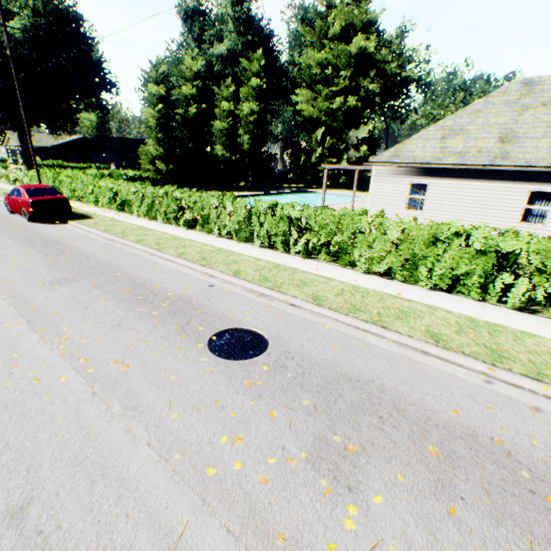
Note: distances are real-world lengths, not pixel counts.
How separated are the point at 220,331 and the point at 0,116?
45.4 m

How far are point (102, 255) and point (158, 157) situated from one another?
25892 millimetres

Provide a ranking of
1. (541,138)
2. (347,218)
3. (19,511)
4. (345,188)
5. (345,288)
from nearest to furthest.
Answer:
(19,511)
(345,288)
(347,218)
(541,138)
(345,188)

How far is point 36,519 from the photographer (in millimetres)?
2637

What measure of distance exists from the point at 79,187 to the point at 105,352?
65.6 ft

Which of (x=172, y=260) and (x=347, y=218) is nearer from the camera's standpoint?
(x=347, y=218)

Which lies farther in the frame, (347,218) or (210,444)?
(347,218)

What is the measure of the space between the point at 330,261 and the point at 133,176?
30.0 meters

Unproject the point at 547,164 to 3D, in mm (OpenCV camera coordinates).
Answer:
(11322, -4580, 13134)

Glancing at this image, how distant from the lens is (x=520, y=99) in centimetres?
1598

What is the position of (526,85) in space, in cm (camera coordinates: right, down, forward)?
(1298, -980, 1641)

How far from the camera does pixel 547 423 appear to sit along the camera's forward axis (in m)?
4.15

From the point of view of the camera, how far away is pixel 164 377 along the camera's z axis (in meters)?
4.55

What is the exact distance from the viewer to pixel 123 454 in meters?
3.31

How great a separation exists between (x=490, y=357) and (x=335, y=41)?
156ft

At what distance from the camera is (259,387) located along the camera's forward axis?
14.7 feet

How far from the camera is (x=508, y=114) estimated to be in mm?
15632

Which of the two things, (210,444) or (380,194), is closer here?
(210,444)

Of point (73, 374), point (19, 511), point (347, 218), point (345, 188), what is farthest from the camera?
point (345, 188)

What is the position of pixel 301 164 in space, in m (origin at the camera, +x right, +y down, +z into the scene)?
(3.73, -15.92, 44.48)

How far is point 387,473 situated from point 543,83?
21318 mm

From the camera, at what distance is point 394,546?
8.65ft

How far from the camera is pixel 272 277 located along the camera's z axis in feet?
28.5
